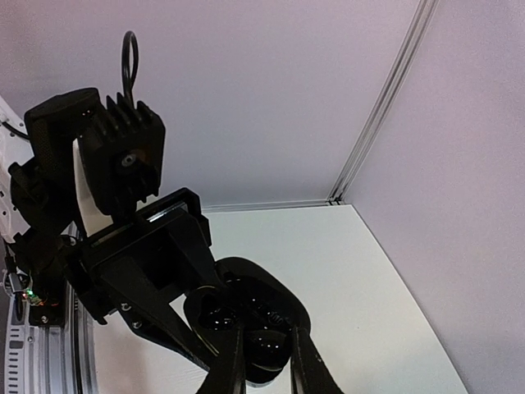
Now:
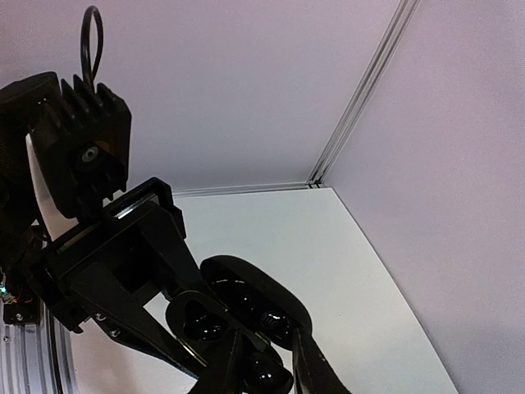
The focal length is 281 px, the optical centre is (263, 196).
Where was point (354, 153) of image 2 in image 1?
[373, 169]
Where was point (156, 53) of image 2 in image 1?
[179, 75]
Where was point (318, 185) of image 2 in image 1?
[338, 202]
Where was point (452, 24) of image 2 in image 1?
[463, 37]
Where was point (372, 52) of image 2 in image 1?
[388, 69]
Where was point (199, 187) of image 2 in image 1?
[222, 203]
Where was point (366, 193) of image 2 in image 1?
[385, 208]
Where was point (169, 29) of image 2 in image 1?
[191, 52]
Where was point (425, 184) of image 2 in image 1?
[442, 198]
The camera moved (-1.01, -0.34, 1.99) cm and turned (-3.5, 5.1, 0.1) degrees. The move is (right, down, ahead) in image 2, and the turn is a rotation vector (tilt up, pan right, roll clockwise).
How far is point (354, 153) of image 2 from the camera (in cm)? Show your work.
Same point in image 1: (373, 169)
Lens distortion: too large to triangulate
Estimated depth ≈ 73.8 cm
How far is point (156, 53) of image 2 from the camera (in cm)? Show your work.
Same point in image 1: (179, 75)
Lens distortion: too large to triangulate
Estimated depth ≈ 42.3 cm
